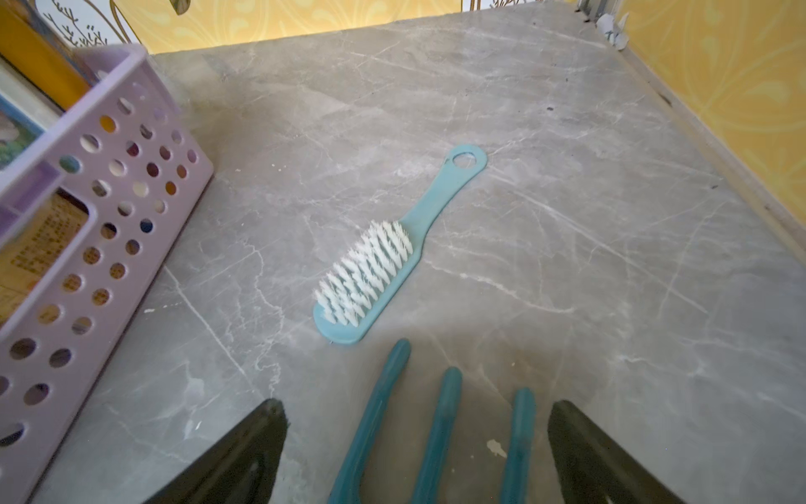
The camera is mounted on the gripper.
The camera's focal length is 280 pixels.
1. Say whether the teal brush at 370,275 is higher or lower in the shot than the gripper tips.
Higher
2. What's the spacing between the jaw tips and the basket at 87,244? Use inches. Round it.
Roughly 7 inches
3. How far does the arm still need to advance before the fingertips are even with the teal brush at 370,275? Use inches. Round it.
Roughly 3 inches
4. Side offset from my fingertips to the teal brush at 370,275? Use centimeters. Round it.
2 centimeters to the left
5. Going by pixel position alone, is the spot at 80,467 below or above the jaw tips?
Below
